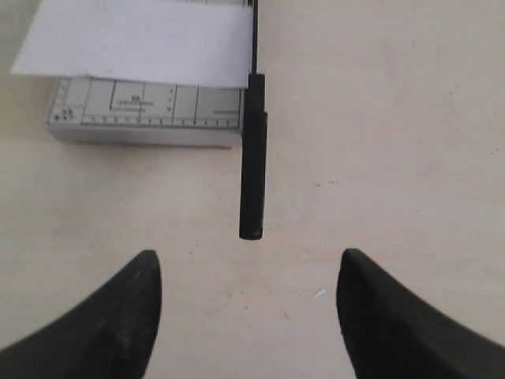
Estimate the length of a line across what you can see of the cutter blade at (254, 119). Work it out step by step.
True size: about 1.9 cm
Edges: (243, 119), (267, 120)
Apparent size = sqrt((267 - 243)^2 + (120 - 119)^2) = 24 px
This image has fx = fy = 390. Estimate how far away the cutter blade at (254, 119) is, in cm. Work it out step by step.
Depth = focal length * true size / apparent size = 390 * 1.9 / 24 = 30.9 cm
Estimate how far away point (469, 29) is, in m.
0.445
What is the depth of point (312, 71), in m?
0.421
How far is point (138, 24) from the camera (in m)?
0.401
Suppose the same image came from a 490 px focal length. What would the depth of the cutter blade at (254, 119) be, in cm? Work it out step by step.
Depth = focal length * true size / apparent size = 490 * 1.9 / 24 = 38.8 cm
